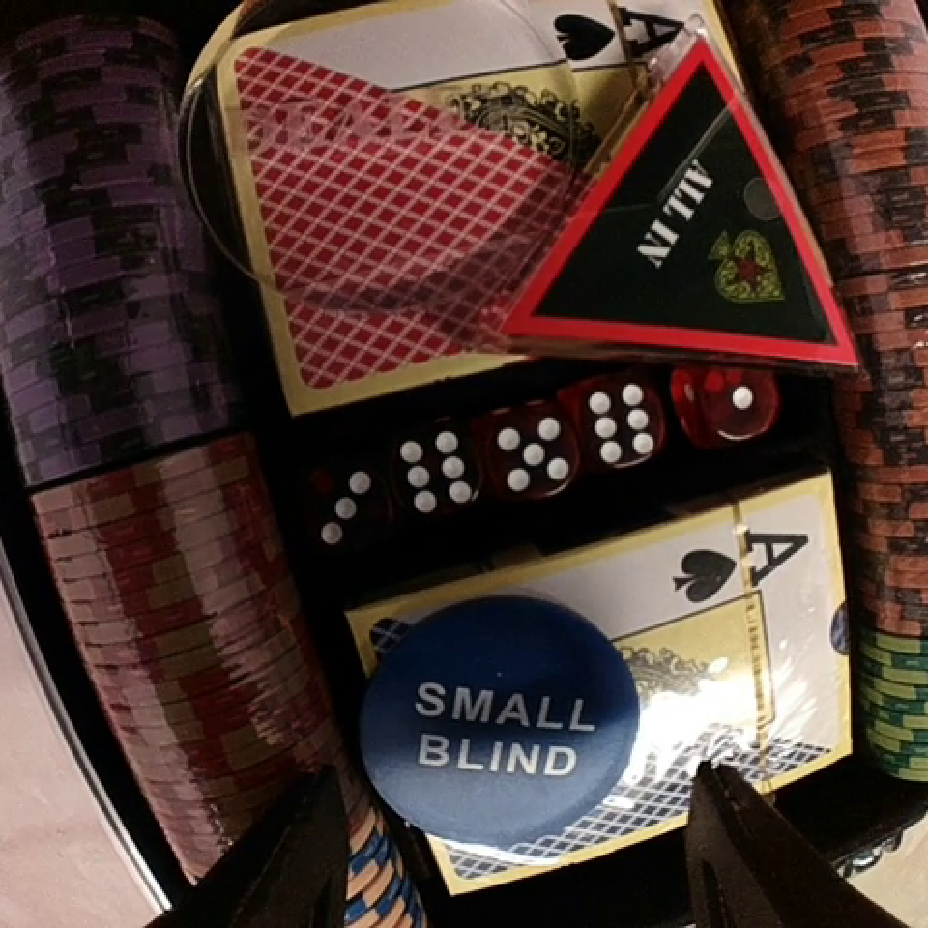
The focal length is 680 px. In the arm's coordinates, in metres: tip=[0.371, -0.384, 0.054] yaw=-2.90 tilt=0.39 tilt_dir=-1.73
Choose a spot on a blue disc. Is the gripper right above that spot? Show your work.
Blue disc: pixel (497, 720)
Spot straight below the gripper: (500, 754)
Gap right in the picture ≈ -0.001 m
Gap up in the picture ≈ 0.006 m
Picture right, in the arm's axes = (cos(yaw), sin(yaw)) = (cos(-2.90), sin(-2.90)) = (-0.971, -0.239)
Picture up, in the arm's axes = (-sin(yaw), cos(yaw)) = (0.239, -0.971)
Move = gap right · picture right + gap up · picture up = -0.001 · (-0.971, -0.239) + 0.006 · (0.239, -0.971) = (0.002, -0.006) m
Target = tip + move = (0.371, -0.384) + (0.002, -0.006) = (0.373, -0.390) m
Length of the move = √(0.002² + (-0.006)²) = 0.006 m
Lined up (within 0.02 m)? 0.006 < 0.02, so yes
